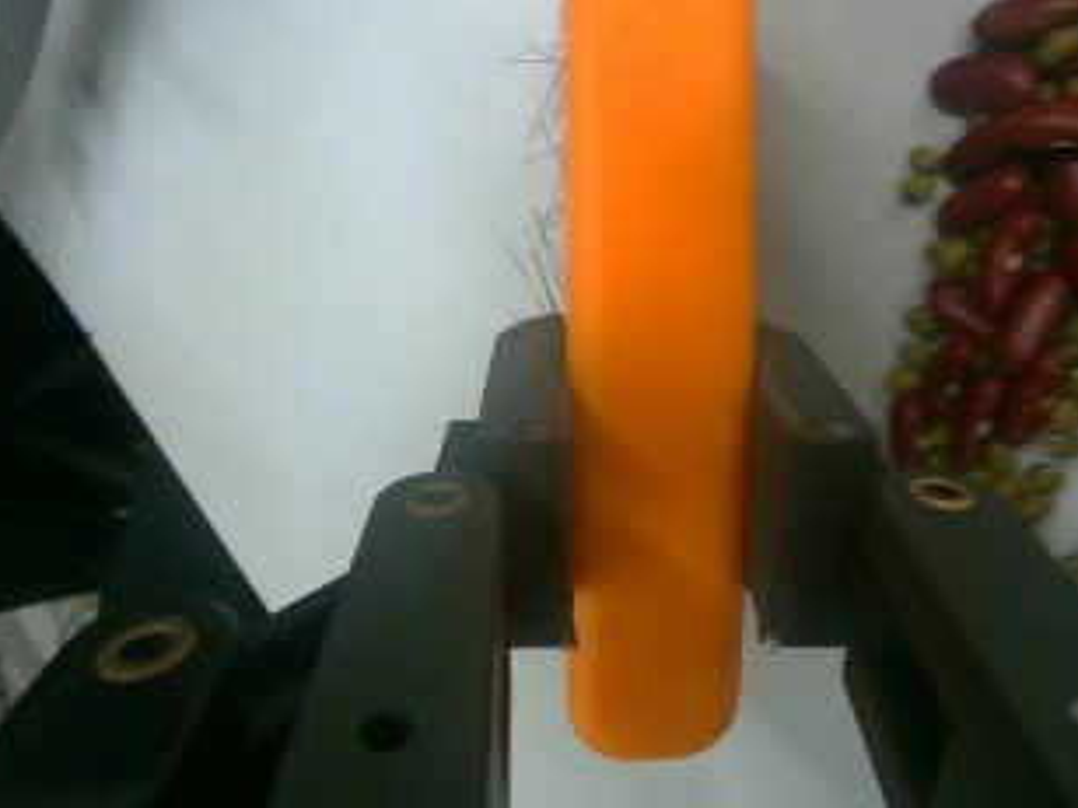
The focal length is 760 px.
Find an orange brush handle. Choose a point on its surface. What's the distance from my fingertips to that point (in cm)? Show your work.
Where the fingertips would meet: pixel (646, 432), depth ≈ 11.2 cm
Orange brush handle: pixel (656, 19), depth ≈ 7.2 cm
Ahead = object depth - fingertip depth = 7.2 - 11.2 = -4.0 cm
Right of the fingertips ≈ -0.2 cm
Down from the fingertips ≈ -4.1 cm
Distance = sqrt(ahead^2 + right^2 + down^2) = sqrt((-4.0)^2 + (-0.2)^2 + (-4.1)^2) = 5.7 cm
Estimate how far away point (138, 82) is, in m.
0.252
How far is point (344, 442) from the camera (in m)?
0.204
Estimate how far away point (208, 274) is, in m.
0.236
